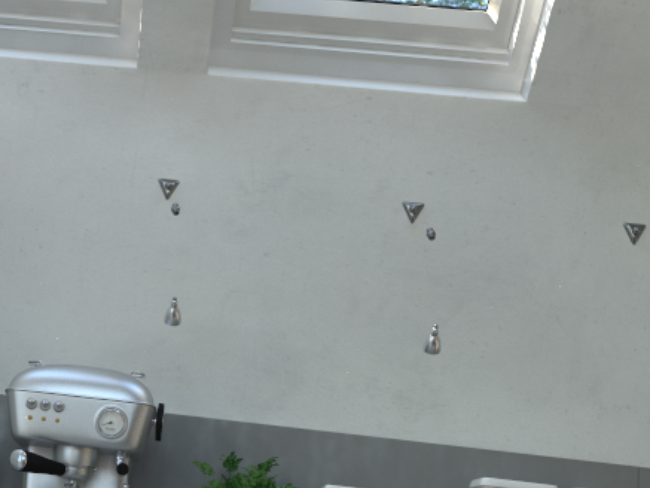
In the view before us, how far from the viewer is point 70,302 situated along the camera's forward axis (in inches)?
126

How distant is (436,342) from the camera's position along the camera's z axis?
9.73ft

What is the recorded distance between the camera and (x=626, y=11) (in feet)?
11.0

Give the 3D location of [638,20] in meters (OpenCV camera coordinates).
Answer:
(0.73, -0.53, 3.37)

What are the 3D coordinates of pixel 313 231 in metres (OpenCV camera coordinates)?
(-0.03, -0.03, 3.32)

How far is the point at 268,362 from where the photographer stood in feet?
10.6

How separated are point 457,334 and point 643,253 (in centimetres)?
49

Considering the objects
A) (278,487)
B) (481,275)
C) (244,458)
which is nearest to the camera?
(278,487)

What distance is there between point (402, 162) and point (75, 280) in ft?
2.86

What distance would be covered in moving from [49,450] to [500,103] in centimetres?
145

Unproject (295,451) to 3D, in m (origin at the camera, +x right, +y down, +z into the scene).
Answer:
(-0.07, 0.50, 3.16)

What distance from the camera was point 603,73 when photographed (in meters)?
3.44

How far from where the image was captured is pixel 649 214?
3439 mm

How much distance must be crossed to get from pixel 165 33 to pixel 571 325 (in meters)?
1.22

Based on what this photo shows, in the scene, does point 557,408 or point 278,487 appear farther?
point 557,408

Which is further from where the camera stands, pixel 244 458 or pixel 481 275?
pixel 481 275

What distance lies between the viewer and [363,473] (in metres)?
3.17

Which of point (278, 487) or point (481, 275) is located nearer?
point (278, 487)

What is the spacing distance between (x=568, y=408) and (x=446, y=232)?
51 cm

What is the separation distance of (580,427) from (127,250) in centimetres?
116

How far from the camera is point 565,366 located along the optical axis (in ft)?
10.9

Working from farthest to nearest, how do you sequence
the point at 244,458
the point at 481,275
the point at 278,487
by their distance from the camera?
the point at 481,275 > the point at 244,458 > the point at 278,487

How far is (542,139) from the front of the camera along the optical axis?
345 centimetres
